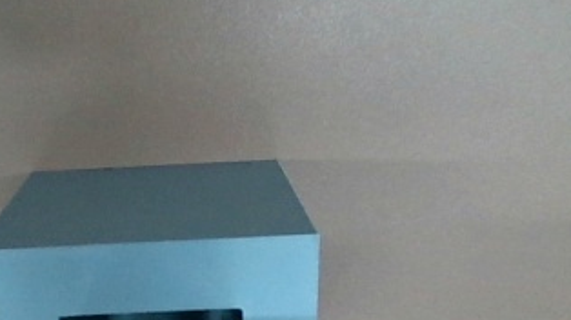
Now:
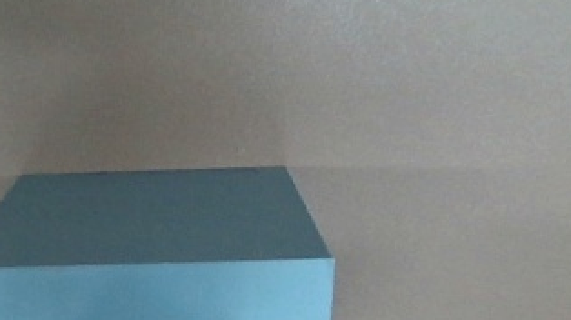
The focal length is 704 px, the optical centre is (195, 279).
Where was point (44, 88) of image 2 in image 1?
[57, 95]
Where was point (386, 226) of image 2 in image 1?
[373, 223]
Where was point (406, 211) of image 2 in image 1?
[392, 209]
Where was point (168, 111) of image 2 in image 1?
[170, 116]
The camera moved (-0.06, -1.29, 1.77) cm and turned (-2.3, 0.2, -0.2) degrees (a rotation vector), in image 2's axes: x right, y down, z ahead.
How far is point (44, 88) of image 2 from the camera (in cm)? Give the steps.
In image 1: (57, 95)
Lens distortion: small
With the camera's turn undone = (57, 95) rotated by (2.3, -0.2, 0.2) degrees = (54, 64)
Shift in y = 64 − 88 = -24 px
Pixels from centre = 64 − 279 = -215 px
Depth = (focal length × move down − pixels from centre × move ahead) / shift = (704 × (-1.29) − (-215) × 1.77) / (-24) = (-908.16 − (-380.55)) / (-24) = -527.61 / (-24) = 22.0 cm
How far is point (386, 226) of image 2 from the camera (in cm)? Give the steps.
In image 1: (373, 223)
Lens distortion: small
With the camera's turn undone = (373, 223) rotated by (2.3, -0.2, 0.2) degrees = (371, 195)
Shift in y = 195 − 226 = -31 px
Pixels from centre = 195 − 279 = -84 px
Depth = (focal length × move down − pixels from centre × move ahead) / shift = (704 × (-1.29) − (-84) × 1.77) / (-31) = (-908.16 − (-148.68)) / (-31) = -759.48 / (-31) = 24.5 cm
